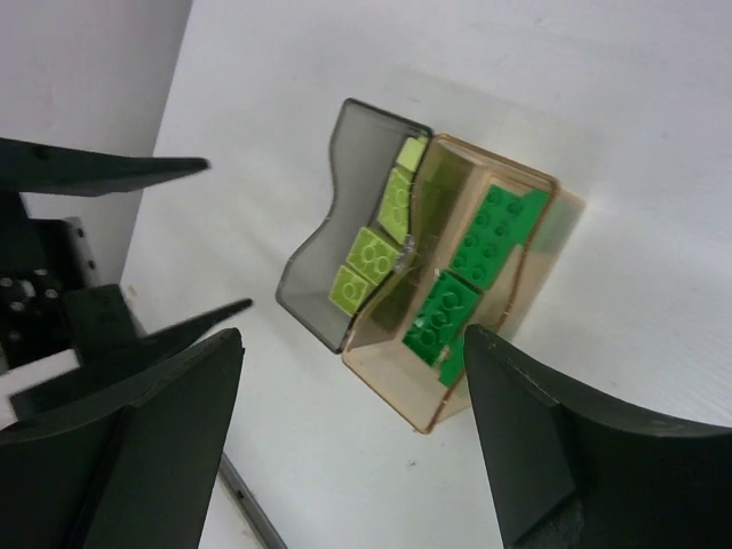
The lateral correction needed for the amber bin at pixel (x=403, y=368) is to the right.
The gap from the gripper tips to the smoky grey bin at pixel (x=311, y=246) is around 21 cm.
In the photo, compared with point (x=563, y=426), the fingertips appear higher.
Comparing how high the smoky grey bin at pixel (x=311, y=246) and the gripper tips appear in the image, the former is higher.
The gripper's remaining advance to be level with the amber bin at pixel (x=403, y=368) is 8 cm.
